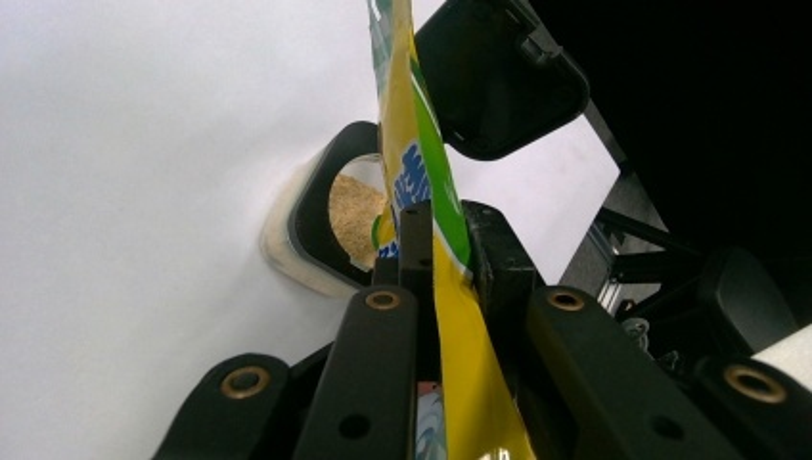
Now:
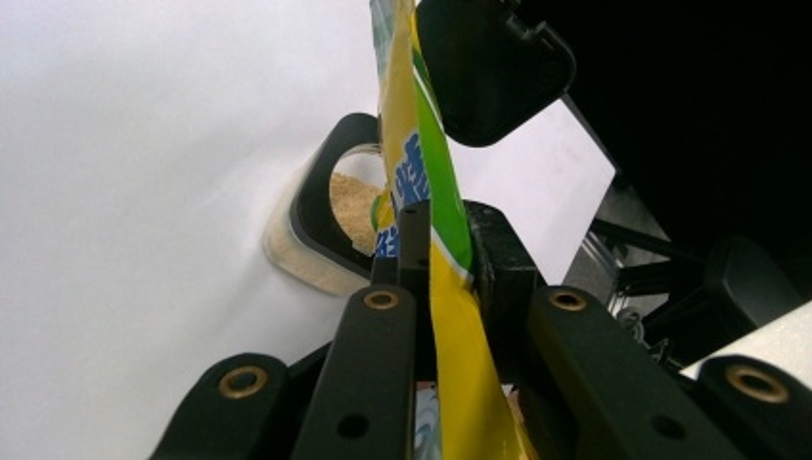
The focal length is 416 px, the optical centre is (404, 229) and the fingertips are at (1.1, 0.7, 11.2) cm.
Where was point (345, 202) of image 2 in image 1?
[345, 203]
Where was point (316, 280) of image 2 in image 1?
[313, 283]
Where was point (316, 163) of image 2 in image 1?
[317, 174]
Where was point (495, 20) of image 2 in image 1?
[510, 41]
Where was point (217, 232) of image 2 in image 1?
[214, 231]
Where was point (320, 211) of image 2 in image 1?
[318, 226]
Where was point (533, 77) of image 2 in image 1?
[545, 100]
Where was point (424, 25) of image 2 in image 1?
[428, 42]
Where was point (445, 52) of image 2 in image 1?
[453, 68]
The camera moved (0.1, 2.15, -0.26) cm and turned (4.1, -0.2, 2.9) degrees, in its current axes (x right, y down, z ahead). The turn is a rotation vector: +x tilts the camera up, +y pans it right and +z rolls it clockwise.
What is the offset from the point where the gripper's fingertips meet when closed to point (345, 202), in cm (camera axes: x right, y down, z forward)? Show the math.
Same point in image 1: (345, 203)
Lens distortion: small
Corrected for the turn = (345, 203) rotated by (-4.1, 0.2, -2.9) degrees = (346, 236)
Shift in y = 236 − 202 = 34 px
Pixels from centre = 236 − 229 = 7 px
Depth = (focal length × move down − pixels from centre × move ahead) ÷ shift = (416 × 2.15 − 7 × (-0.26)) ÷ 34 = (894.4 − (-1.82)) ÷ 34 = 896.22 ÷ 34 = 26.4 cm
Right of the camera = (x − centre x) × depth ÷ focal length = (345 − 404) × 26.4 ÷ 416 = -3.7 cm
Down from the camera = (y − centre y) × depth ÷ focal length = (202 − 229) × 26.4 ÷ 416 = -1.7 cm
Offset = (right, down, depth) − fingertips = (-3.7, -1.7, 26.4) − (1.1, 0.7, 11.2) = (-4.8, -2.4, 15.2) cm
Would the fingertips close on that exact spot? no
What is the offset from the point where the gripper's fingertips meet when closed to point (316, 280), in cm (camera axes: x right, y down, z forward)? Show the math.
Same point in image 1: (313, 283)
Lens distortion: small
Corrected for the turn = (313, 283) rotated by (-4.1, 0.2, -2.9) degrees = (317, 318)
Shift in y = 318 − 280 = 38 px
Pixels from centre = 318 − 229 = 89 px
Depth = (focal length × move down − pixels from centre × move ahead) ÷ shift = (416 × 2.15 − 89 × (-0.26)) ÷ 38 = (894.4 − (-23.14)) ÷ 38 = 917.54 ÷ 38 = 24.1 cm
Right of the camera = (x − centre x) × depth ÷ focal length = (316 − 404) × 24.1 ÷ 416 = -5.1 cm
Down from the camera = (y − centre y) × depth ÷ focal length = (280 − 229) × 24.1 ÷ 416 = 3.0 cm
Offset = (right, down, depth) − fingertips = (-5.1, 3.0, 24.1) − (1.1, 0.7, 11.2) = (-6.2, 2.3, 12.9) cm
Would the fingertips close on that exact spot? no
